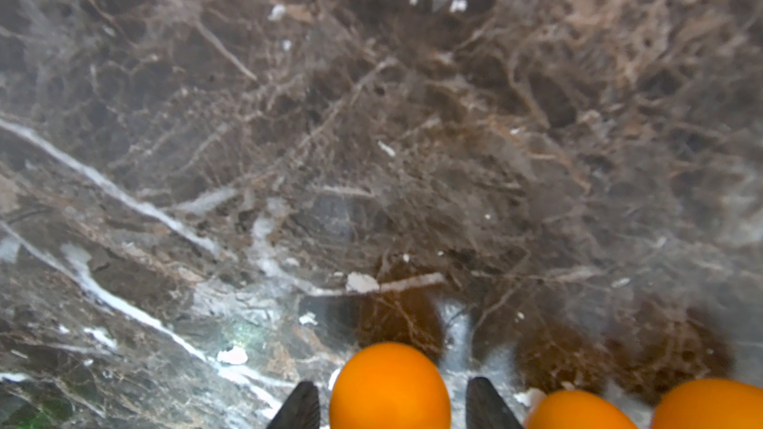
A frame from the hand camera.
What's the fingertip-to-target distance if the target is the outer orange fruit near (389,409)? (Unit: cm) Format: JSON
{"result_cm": 1.6}
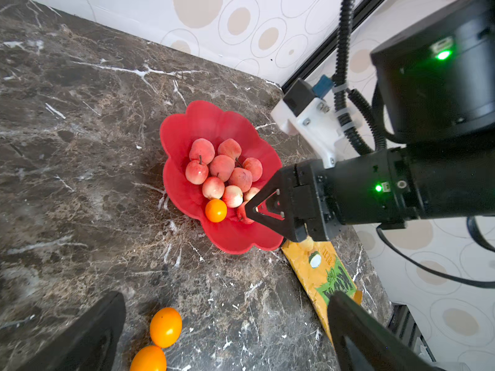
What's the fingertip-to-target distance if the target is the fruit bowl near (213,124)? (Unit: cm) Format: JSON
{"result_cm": 32.6}
